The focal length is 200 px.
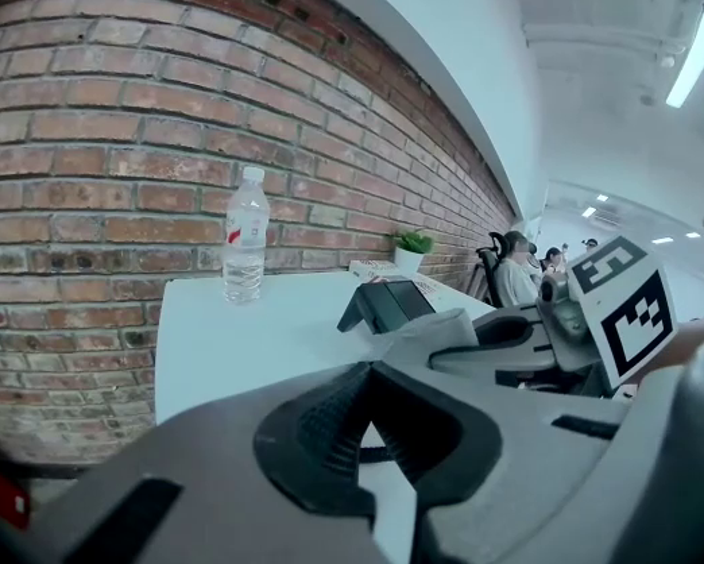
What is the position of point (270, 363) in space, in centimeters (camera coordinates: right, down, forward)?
(-10.2, 10.3, 24.1)

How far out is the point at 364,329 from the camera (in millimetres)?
363

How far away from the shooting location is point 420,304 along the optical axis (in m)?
0.309

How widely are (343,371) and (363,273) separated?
505 mm

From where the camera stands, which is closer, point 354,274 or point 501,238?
point 354,274

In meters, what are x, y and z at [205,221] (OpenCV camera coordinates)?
(-0.291, -0.113, 0.348)

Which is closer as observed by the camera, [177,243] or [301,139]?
[177,243]

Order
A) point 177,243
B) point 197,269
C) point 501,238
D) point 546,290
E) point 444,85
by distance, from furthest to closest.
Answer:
point 501,238
point 444,85
point 197,269
point 177,243
point 546,290

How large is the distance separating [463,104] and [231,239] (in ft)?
2.805

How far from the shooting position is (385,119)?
0.492 meters

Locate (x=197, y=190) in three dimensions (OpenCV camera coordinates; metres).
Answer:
(-0.296, -0.165, 0.315)

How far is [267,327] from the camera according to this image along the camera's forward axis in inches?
12.07

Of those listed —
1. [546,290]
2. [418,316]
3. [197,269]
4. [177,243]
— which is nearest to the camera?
[546,290]

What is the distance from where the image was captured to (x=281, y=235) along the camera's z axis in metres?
0.465

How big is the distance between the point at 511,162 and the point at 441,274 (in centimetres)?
86.2

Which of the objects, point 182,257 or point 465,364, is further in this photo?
point 182,257

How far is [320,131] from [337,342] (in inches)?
18.16

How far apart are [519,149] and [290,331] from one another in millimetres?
1543

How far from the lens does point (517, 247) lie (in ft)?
3.267

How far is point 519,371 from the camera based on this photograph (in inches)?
4.51

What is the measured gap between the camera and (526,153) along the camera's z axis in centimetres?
93.8

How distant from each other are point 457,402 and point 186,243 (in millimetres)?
472

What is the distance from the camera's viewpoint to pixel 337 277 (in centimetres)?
58.0
